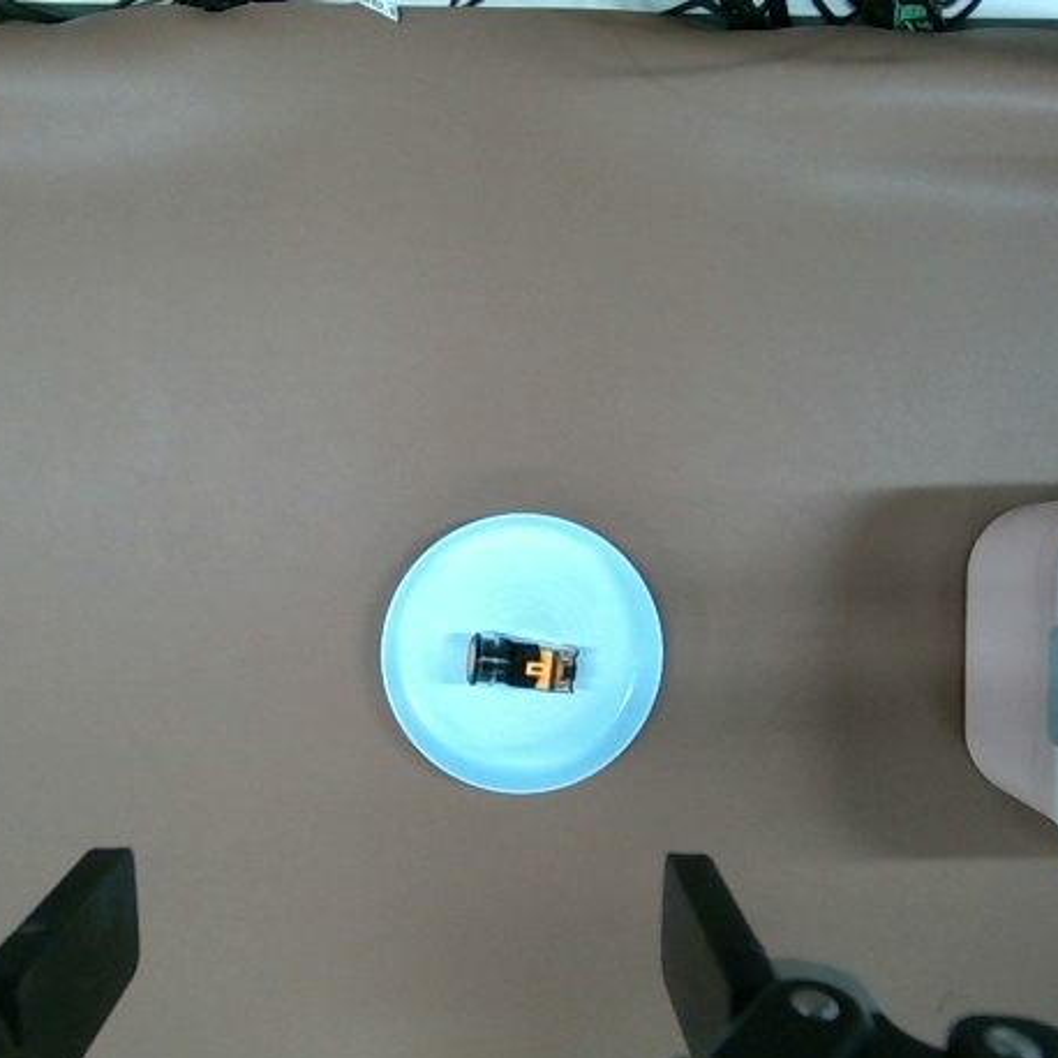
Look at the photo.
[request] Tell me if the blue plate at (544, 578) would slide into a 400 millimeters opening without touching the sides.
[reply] Yes
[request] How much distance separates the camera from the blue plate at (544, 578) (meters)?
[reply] I'd estimate 0.602 meters.
